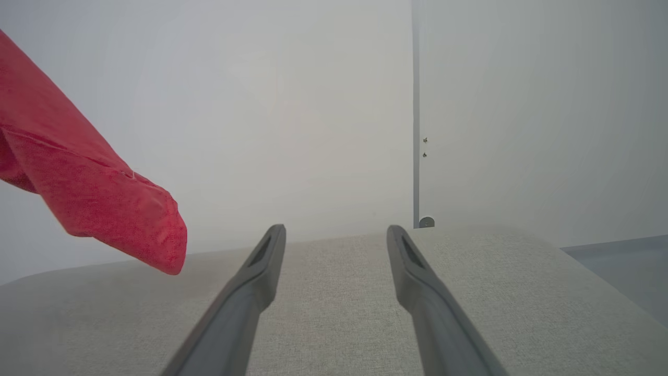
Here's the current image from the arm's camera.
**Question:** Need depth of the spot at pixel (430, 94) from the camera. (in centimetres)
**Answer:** 60.9

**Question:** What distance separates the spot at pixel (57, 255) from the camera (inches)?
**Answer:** 26.8

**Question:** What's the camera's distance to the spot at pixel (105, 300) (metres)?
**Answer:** 0.378

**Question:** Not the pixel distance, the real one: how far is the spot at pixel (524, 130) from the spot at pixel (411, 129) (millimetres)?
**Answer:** 307

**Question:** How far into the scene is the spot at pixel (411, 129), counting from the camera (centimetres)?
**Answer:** 59.9

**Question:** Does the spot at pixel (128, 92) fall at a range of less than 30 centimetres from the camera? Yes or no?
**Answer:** No

